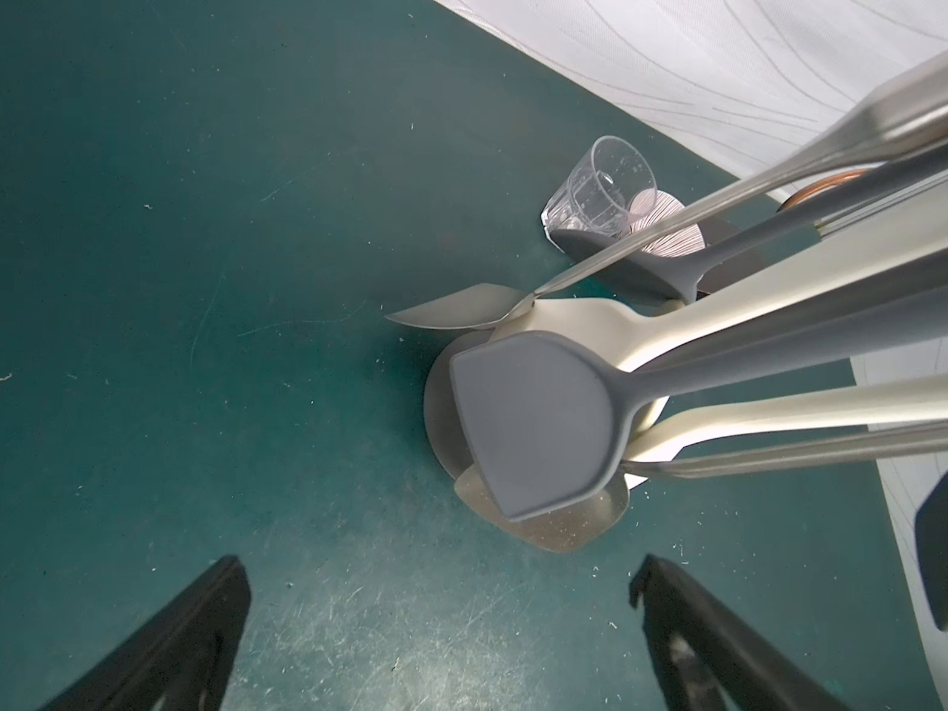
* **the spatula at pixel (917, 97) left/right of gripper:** right
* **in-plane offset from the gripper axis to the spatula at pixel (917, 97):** right 125 mm, up 96 mm
